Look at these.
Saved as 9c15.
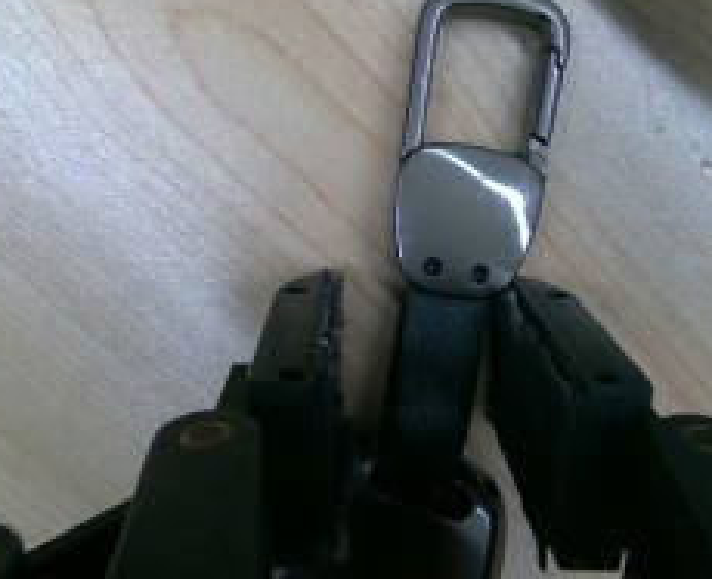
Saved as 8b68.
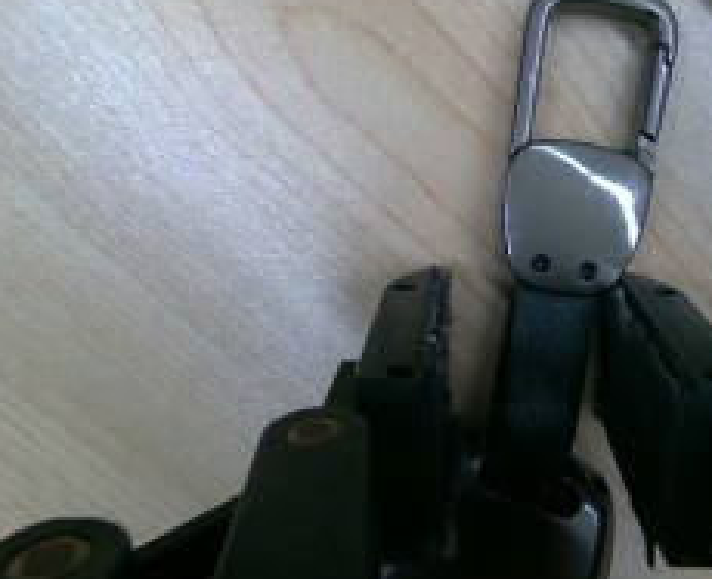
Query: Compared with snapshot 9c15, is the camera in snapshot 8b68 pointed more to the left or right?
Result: left
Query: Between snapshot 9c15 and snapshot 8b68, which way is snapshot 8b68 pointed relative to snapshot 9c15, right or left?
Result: left
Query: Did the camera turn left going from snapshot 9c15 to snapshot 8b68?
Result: yes
